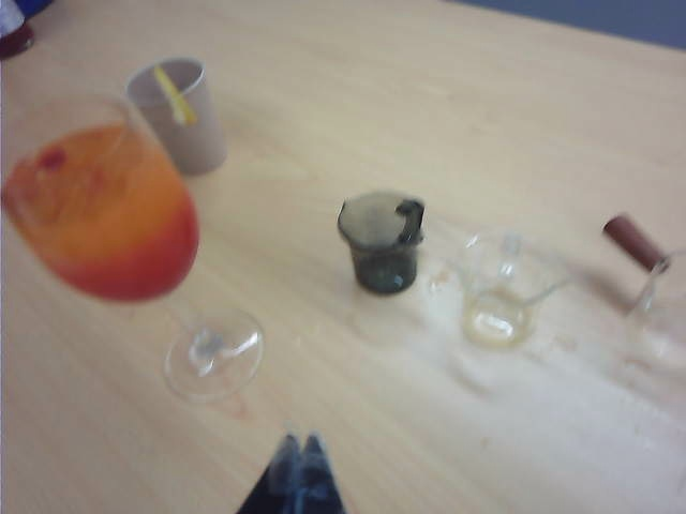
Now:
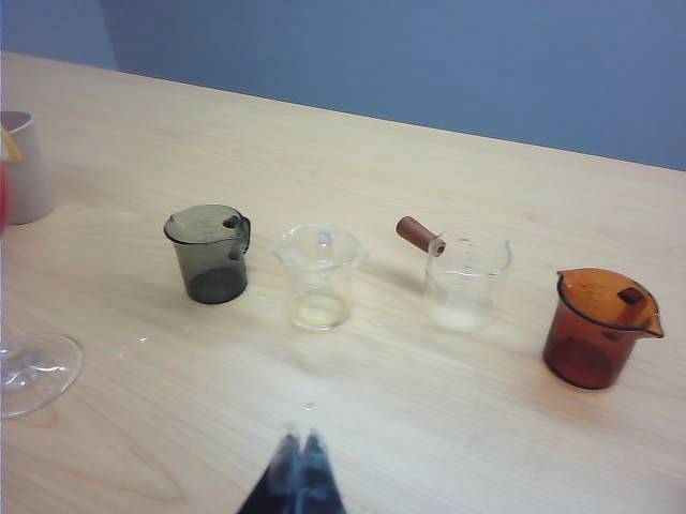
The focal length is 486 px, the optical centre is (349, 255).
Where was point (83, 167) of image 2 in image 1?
[250, 104]
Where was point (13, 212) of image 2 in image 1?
[191, 164]
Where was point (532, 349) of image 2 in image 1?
out of view
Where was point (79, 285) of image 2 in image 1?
[256, 256]
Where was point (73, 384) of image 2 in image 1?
[257, 373]
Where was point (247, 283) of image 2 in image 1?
[416, 272]
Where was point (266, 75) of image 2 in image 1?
out of view
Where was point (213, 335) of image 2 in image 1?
[383, 335]
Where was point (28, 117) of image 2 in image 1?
[199, 68]
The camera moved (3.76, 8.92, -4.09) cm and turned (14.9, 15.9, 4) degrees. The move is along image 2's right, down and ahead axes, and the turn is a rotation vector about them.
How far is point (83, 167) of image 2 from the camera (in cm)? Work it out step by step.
In image 1: (250, 104)
Lens distortion: small
Corrected for the turn = (250, 104) rotated by (-14.9, -15.9, -4) degrees = (98, 240)
Shift in y = 240 - 167 = 73 px
Pixels from centre = 240 - 255 = -15 px
Depth = (focal length * move down - pixels from centre * move ahead) / shift = (486 * 8.92 - (-15) * (-4.09)) / 73 = (4335.12 - 61.35) / 73 = 4273.77 / 73 = 58.5 cm
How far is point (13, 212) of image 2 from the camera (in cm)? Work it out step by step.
In image 1: (191, 164)
Lens distortion: small
Corrected for the turn = (191, 164) rotated by (-14.9, -15.9, -4) degrees = (23, 306)
Shift in y = 306 - 212 = 94 px
Pixels from centre = 306 - 255 = 51 px
Depth = (focal length * move down - pixels from centre * move ahead) / shift = (486 * 8.92 - 51 * (-4.09)) / 94 = (4335.12 - (-208.59)) / 94 = 4543.71 / 94 = 48.3 cm
